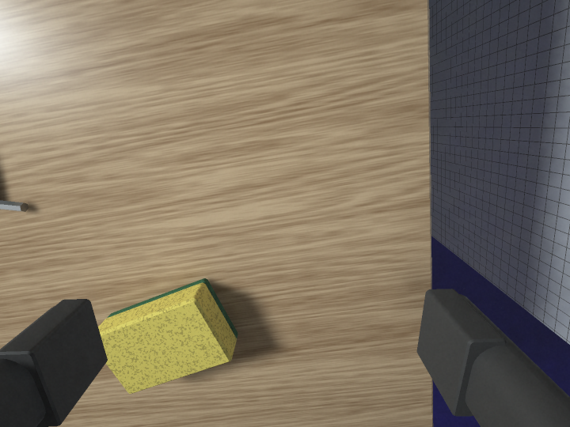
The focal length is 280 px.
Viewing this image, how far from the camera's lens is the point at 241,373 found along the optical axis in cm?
27.0

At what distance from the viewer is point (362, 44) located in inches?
7.26

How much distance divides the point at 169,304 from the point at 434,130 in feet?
2.591

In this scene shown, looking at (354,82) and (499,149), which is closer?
(354,82)

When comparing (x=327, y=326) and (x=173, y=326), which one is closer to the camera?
(x=173, y=326)

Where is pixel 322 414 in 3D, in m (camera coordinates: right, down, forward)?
(0.038, 0.203, 0.284)

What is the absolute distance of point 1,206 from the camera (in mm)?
216

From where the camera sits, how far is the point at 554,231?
0.437m

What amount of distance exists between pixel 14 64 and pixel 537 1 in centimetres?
62.6

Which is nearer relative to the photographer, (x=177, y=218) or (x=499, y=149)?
(x=177, y=218)

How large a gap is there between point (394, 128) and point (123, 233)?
22.5 centimetres

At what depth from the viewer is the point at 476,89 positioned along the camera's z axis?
1.855 ft

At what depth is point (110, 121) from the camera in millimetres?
202

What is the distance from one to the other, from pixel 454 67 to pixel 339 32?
1.966 ft

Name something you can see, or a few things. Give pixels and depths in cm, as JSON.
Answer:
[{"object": "sponge", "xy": [168, 337], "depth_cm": 22.0}]

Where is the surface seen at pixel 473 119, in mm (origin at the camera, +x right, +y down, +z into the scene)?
(395, -198, 589)

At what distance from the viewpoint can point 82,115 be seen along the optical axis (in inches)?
7.92

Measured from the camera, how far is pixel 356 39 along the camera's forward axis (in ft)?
0.602
